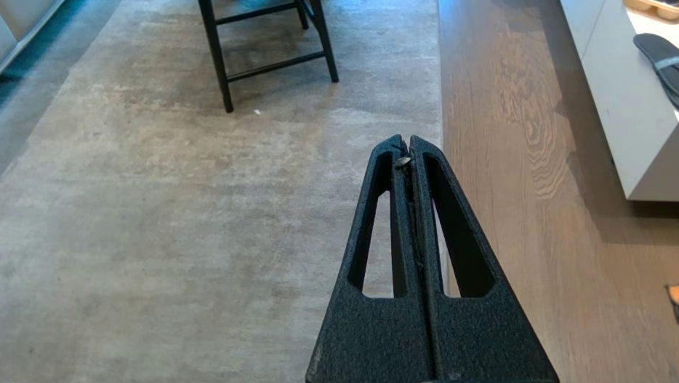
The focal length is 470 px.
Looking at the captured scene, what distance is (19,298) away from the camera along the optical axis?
132.0 cm

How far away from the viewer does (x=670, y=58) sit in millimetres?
1031

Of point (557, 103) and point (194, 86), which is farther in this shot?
point (194, 86)

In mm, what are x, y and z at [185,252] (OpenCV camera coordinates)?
(-439, 173, 1359)

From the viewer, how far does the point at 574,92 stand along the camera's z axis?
1.612m

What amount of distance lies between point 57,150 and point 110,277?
602mm

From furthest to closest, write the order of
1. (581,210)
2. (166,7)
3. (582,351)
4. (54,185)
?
(166,7), (54,185), (581,210), (582,351)

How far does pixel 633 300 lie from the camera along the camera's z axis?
1150mm

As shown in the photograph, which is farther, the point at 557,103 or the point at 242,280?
the point at 557,103

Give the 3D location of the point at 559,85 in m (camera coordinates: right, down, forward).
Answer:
(0.799, -0.383, 1.638)

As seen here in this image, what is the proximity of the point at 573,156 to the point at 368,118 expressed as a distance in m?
0.684

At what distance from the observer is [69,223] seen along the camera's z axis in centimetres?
145.9

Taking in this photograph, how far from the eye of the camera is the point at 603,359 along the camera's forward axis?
1075 millimetres

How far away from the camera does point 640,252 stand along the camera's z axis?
122.5 centimetres

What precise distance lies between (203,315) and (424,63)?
1.182 meters

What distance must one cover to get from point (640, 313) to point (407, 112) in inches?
36.18

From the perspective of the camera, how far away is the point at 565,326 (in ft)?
3.707

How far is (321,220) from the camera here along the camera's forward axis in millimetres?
1379

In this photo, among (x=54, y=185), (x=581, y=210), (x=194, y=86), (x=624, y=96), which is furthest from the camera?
(x=194, y=86)

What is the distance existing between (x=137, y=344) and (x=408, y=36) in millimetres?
1456

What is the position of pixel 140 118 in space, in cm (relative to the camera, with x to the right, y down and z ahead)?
(-71.5, -26.3, 171.2)

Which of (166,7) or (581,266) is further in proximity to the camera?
(166,7)

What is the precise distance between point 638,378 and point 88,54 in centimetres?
222.1
